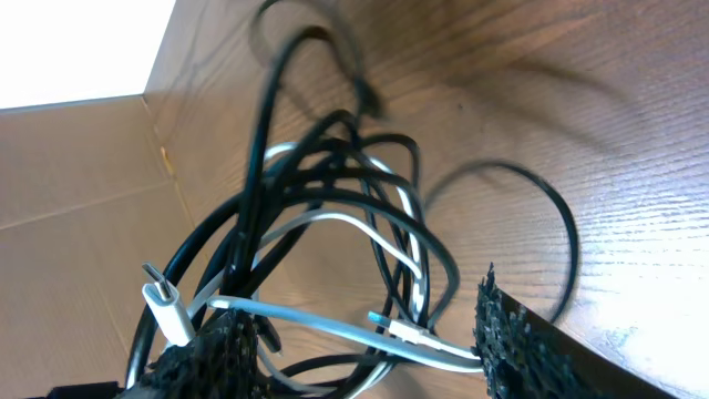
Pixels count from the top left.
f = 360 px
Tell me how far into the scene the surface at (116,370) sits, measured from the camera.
about 720 mm
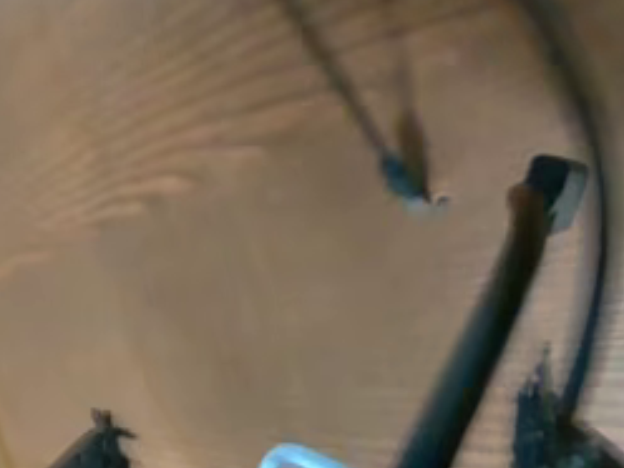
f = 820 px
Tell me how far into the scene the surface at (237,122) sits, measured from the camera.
about 432 mm
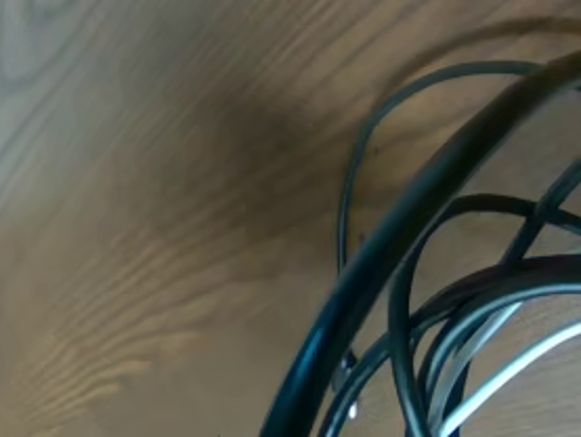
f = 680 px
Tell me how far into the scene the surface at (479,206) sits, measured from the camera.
about 284 mm
